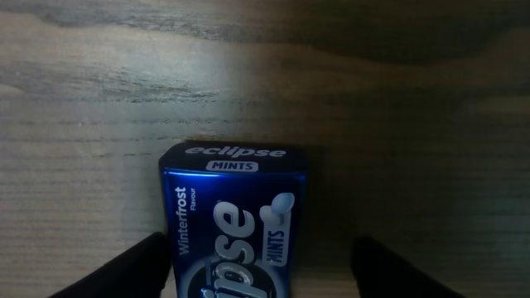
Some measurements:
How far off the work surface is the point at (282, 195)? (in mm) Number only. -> 22
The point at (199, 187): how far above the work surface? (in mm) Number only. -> 21
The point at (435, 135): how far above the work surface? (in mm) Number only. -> 0
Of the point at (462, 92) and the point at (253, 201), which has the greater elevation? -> point at (253, 201)
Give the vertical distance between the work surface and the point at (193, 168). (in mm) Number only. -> 20
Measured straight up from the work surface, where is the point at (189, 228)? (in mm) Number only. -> 21
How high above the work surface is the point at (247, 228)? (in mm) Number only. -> 22
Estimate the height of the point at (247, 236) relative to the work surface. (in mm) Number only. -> 22
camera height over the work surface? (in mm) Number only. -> 84
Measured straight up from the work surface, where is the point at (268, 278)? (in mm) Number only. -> 21
